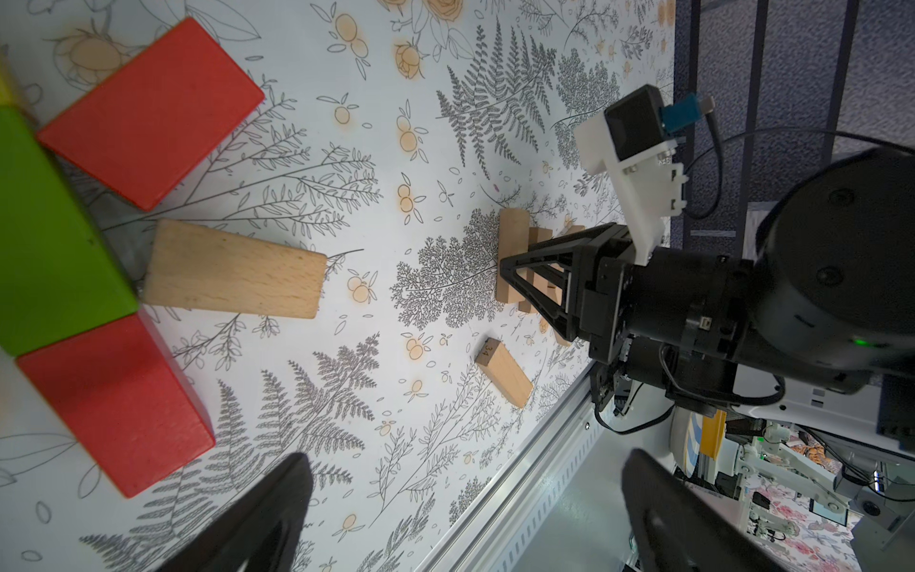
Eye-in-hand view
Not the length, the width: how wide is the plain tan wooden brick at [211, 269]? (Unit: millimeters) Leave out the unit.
28
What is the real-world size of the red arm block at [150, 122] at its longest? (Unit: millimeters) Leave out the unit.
57
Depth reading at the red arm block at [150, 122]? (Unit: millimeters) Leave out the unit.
106
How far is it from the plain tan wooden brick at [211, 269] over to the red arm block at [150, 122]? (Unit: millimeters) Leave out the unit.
48
